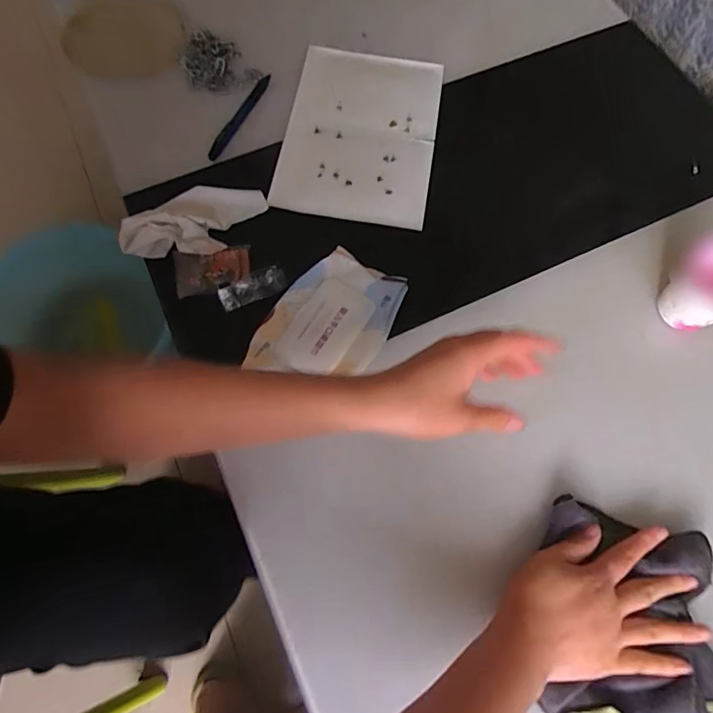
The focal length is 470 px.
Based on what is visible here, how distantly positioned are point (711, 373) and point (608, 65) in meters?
0.392

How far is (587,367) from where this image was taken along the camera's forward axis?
460 mm

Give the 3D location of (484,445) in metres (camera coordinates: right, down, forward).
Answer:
(0.113, 0.079, 0.411)

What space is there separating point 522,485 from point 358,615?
0.578ft

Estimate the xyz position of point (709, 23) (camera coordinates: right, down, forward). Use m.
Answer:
(0.549, -0.518, 0.728)

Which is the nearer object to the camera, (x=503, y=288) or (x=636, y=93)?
(x=503, y=288)

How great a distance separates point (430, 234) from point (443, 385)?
0.250 metres

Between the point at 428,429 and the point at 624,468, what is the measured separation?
0.231 meters

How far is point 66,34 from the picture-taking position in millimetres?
603

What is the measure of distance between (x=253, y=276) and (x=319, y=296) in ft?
0.234

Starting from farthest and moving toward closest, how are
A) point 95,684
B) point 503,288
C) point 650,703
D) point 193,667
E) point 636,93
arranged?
1. point 193,667
2. point 95,684
3. point 636,93
4. point 503,288
5. point 650,703

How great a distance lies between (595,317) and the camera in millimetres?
476

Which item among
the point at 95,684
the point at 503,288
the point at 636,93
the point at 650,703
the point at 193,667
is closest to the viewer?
the point at 650,703

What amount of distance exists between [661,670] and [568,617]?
0.089 metres

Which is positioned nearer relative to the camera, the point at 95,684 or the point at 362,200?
the point at 362,200

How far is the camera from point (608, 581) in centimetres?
36.3

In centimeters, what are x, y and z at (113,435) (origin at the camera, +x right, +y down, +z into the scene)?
(-15.6, 5.1, 30.0)

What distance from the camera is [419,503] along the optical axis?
41.8 centimetres

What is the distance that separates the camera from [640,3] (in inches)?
32.04

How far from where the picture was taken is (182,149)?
2.249ft

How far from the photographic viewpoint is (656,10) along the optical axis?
79.6 centimetres

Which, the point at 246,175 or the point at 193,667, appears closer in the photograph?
the point at 246,175

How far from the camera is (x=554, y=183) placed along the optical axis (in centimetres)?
53.1
